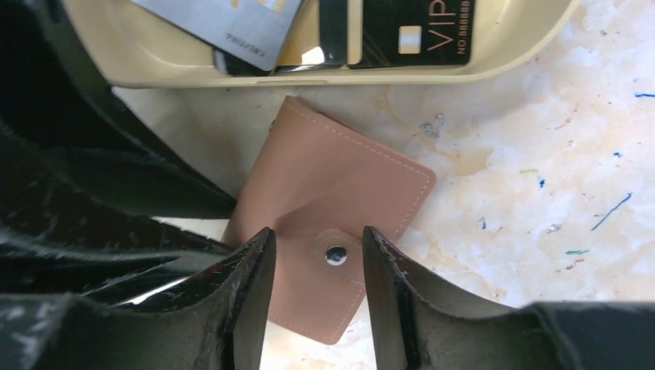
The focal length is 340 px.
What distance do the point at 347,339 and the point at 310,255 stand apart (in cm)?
7.4

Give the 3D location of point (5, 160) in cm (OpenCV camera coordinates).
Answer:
(-6.3, -0.5, 6.5)

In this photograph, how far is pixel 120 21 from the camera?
15.6 cm

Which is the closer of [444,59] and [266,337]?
[444,59]

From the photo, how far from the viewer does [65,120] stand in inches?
3.91

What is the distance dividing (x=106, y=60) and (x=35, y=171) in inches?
3.99

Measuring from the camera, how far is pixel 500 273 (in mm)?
179

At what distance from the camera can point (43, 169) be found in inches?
2.96

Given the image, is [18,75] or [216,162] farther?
[216,162]

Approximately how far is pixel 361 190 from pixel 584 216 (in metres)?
0.118

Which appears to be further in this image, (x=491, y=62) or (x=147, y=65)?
(x=147, y=65)

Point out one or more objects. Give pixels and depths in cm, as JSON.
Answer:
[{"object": "black card", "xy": [417, 31], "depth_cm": 14.0}, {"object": "grey card", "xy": [232, 19], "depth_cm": 13.9}, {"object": "reddish-brown card holder", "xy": [340, 185], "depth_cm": 14.8}, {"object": "oval tan tray", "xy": [493, 65], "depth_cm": 12.2}]

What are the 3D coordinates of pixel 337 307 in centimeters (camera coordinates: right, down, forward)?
(0.5, 6.0, 16.7)

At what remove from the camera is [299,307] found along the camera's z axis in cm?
16.8

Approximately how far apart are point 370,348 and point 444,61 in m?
0.163

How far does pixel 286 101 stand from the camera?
144mm

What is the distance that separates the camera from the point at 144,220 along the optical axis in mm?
109

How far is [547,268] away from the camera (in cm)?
17.7
